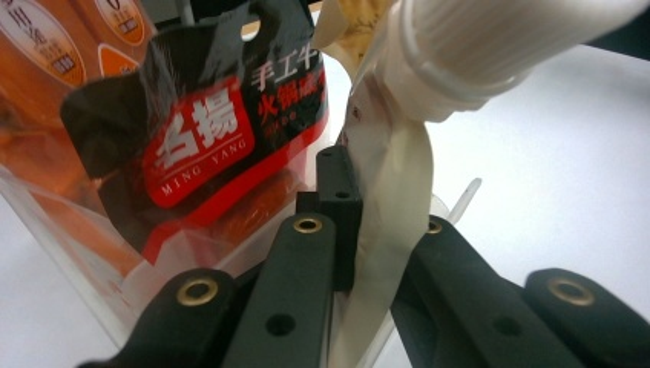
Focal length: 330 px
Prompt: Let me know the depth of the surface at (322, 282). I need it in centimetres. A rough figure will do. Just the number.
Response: 6

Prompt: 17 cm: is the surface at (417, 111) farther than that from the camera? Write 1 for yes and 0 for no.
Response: 0

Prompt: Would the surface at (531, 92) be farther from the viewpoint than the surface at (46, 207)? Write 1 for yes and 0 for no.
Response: 1

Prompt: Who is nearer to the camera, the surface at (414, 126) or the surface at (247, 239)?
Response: surface at (414, 126)

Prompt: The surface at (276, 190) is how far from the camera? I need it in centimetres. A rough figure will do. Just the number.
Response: 15

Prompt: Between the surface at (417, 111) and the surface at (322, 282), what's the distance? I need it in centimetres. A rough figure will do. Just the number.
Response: 4

